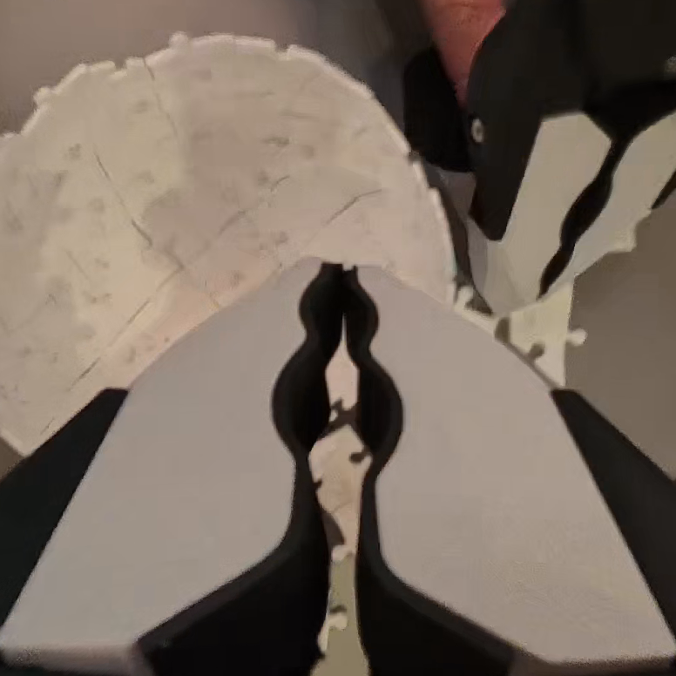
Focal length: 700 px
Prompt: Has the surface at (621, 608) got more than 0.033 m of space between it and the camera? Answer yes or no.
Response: yes

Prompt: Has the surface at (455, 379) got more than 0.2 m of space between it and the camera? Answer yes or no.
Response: no

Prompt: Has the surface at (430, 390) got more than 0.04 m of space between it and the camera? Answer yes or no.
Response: yes

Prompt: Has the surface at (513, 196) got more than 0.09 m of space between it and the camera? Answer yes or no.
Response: yes

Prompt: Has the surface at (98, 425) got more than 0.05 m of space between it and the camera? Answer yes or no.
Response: yes

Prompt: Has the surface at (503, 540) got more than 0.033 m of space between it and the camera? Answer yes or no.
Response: yes

